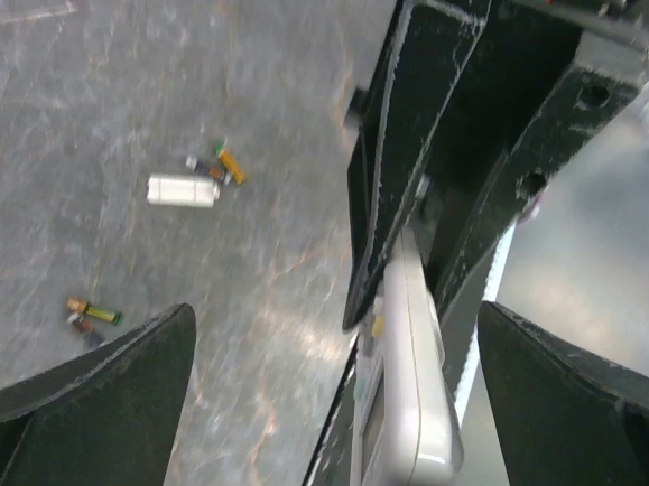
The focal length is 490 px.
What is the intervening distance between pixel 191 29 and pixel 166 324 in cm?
44.5

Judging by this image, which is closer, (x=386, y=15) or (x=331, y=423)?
(x=331, y=423)

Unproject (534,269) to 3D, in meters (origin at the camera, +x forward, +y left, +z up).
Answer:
(0.554, -0.244, -0.031)

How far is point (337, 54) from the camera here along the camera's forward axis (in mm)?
544

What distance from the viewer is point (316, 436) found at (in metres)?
0.422

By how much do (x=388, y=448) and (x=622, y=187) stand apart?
68.2 centimetres

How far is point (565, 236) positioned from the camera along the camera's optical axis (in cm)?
58.6

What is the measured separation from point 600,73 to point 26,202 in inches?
16.29

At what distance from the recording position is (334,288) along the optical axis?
46.6 cm

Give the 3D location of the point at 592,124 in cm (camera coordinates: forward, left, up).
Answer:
(13.8, -7.8, 3.4)

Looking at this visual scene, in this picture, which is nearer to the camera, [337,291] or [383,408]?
[383,408]

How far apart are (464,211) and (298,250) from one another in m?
0.300

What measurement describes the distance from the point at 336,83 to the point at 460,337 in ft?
0.995

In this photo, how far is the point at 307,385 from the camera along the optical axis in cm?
43.2

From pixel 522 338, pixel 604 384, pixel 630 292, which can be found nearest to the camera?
pixel 604 384

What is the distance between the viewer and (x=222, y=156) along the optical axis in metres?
0.455

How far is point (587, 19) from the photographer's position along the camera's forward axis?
5.18 inches

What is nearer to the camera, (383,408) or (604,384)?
(604,384)

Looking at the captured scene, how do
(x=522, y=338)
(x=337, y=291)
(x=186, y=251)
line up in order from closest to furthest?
1. (x=522, y=338)
2. (x=186, y=251)
3. (x=337, y=291)

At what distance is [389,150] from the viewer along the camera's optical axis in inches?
6.25

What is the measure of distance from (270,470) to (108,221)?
25.0cm

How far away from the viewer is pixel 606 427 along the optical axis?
75 millimetres

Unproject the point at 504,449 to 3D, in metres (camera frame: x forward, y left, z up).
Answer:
(0.123, -0.047, -0.054)
